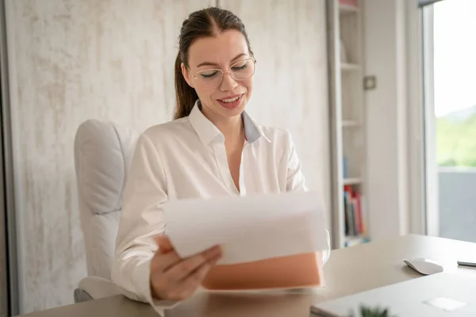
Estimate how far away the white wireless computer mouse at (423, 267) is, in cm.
101.9
